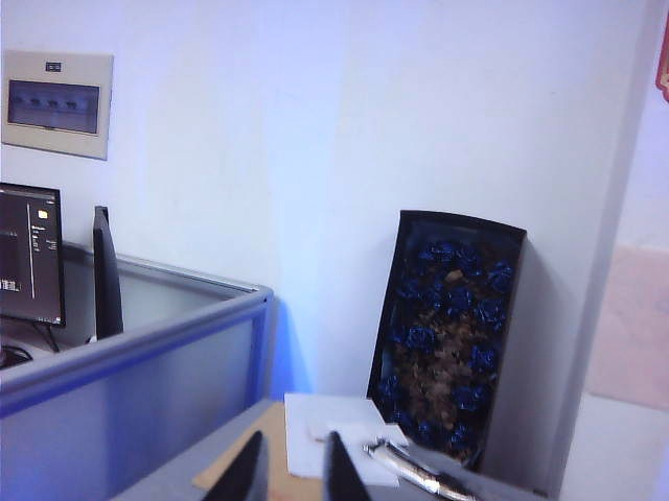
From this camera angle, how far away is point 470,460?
77.4 cm

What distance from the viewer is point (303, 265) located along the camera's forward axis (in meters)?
1.04

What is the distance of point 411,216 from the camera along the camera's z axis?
88.9 centimetres

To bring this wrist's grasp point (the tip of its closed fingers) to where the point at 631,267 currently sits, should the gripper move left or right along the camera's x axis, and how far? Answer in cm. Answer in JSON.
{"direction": "right", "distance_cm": 39.5}

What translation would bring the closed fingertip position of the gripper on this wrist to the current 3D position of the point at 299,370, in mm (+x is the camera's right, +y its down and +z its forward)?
(-83, 234, 967)

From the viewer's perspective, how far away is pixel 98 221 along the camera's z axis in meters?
0.83

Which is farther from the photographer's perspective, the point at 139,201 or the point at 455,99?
the point at 139,201

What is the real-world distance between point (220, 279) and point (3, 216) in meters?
0.57

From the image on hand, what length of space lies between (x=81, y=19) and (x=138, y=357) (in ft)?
3.45

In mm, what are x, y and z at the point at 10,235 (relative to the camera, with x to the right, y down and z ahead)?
(-806, -33, 1166)

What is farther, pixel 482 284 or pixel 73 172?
pixel 73 172

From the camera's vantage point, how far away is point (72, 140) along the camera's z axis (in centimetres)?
131.7

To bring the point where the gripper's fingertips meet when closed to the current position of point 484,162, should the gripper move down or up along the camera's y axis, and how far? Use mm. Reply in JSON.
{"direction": "up", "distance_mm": 198}

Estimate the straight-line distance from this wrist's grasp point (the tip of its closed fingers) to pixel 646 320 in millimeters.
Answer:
679

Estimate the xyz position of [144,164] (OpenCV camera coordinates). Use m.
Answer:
(-0.497, -0.215, 1.212)

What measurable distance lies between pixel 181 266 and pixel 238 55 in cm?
51.8

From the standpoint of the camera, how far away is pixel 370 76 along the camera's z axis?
0.96 meters

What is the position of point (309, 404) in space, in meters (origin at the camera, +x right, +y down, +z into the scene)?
(-0.048, 0.244, 0.747)

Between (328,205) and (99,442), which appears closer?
(99,442)

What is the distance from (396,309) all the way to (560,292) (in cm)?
29.0

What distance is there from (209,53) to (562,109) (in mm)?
781

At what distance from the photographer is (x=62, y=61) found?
1.31m

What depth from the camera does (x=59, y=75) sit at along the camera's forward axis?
1321mm

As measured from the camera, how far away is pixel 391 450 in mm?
645

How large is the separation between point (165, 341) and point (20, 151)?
3.334ft
